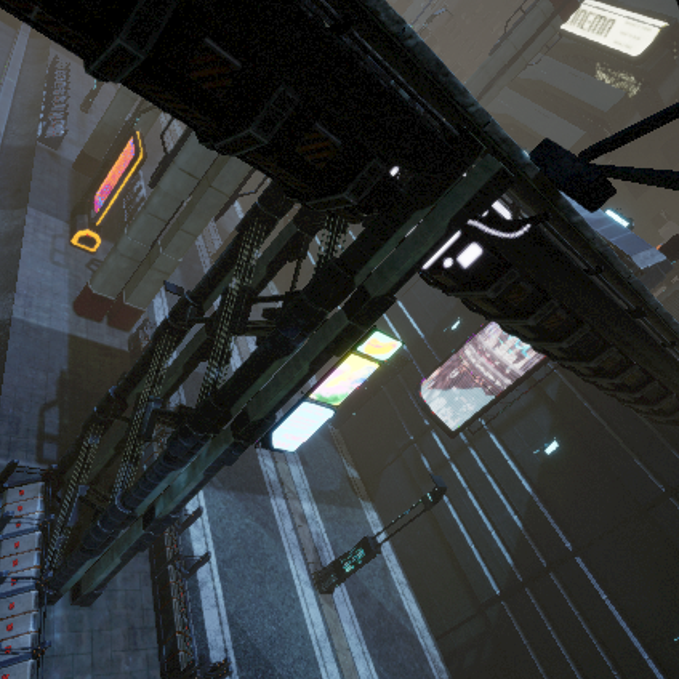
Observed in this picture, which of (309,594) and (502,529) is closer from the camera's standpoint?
(309,594)

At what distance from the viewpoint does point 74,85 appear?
3141cm

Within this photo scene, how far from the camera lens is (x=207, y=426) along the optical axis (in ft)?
27.1

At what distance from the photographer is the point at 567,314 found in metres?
9.29

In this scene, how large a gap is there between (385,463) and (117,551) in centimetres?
1371

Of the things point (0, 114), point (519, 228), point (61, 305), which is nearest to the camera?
point (519, 228)

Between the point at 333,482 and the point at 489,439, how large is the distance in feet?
20.5

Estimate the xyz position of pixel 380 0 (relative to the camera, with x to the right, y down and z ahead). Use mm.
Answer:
(277, -2373, 3443)

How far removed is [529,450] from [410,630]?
726 centimetres

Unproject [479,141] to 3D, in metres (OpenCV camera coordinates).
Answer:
(1.70, -2.46, 6.35)

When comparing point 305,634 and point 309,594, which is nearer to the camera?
point 305,634

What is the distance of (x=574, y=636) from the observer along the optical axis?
16.3 m

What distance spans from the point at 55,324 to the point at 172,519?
9.54 m

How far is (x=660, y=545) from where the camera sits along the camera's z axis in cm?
1571

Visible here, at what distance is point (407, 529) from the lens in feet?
68.7

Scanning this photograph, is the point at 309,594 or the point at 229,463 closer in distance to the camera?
the point at 229,463

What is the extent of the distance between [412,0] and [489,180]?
6228 cm

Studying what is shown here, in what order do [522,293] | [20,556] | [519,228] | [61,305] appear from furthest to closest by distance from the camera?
[61,305] → [20,556] → [522,293] → [519,228]

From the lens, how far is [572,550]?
55.9ft

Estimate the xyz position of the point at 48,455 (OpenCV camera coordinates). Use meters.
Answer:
(-7.59, 3.00, 12.89)

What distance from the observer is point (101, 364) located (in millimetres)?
16360

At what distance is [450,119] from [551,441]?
13.7 m

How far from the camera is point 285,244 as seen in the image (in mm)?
9562
